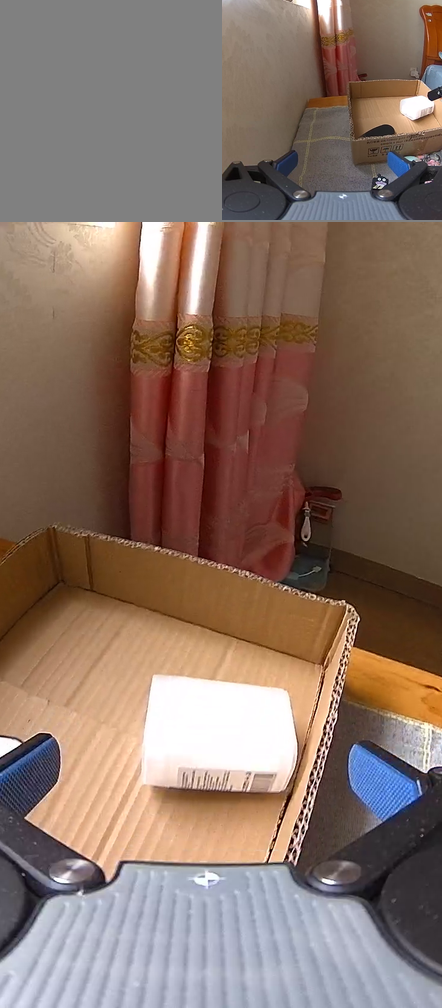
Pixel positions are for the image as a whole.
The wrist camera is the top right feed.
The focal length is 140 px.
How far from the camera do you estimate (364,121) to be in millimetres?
359

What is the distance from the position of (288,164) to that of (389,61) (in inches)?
57.75

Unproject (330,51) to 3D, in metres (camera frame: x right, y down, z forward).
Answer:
(-0.012, -0.289, 0.675)

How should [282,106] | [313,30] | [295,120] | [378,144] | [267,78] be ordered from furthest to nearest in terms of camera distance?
[313,30], [295,120], [282,106], [267,78], [378,144]

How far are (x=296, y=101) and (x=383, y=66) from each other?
3.967 ft

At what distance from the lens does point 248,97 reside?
200 mm

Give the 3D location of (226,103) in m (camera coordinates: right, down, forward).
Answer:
(-0.139, -0.010, 0.151)

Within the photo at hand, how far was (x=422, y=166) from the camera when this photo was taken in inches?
2.98

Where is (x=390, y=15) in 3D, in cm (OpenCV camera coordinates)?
(52.6, -90.3, 106.1)

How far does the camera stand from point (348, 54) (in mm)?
778

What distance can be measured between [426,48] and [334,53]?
984mm

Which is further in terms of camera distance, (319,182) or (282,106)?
(282,106)

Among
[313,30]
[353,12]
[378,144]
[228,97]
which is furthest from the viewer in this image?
[353,12]

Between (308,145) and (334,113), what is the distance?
0.447ft

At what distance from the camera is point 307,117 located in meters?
0.438

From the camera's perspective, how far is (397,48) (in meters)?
1.239

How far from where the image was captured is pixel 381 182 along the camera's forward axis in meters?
0.194

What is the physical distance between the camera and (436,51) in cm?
101.0

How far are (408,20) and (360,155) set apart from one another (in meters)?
1.418

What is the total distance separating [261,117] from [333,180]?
18.1 cm

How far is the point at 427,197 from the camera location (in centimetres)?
4.4

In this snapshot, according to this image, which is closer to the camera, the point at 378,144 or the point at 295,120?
the point at 378,144

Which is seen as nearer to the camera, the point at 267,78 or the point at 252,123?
the point at 252,123
